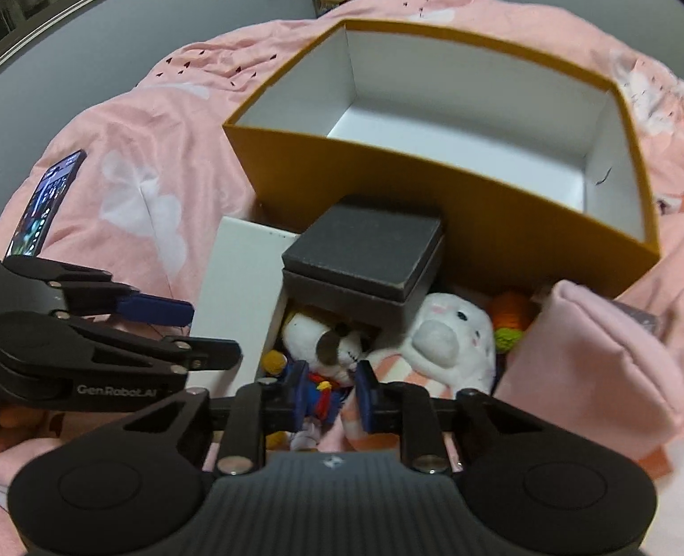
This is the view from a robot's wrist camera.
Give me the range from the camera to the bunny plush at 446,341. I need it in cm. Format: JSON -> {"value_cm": 16.3}
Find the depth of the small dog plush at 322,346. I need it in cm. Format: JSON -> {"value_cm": 19.0}
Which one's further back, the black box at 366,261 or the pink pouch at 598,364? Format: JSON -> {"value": "black box"}
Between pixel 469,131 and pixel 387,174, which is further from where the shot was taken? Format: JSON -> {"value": "pixel 469,131"}
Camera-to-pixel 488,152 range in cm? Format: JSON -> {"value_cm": 31.4}
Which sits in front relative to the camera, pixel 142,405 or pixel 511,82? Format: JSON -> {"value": "pixel 142,405"}
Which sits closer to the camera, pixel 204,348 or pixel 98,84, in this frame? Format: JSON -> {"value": "pixel 204,348"}
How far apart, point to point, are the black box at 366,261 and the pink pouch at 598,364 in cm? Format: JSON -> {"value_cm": 12.1}
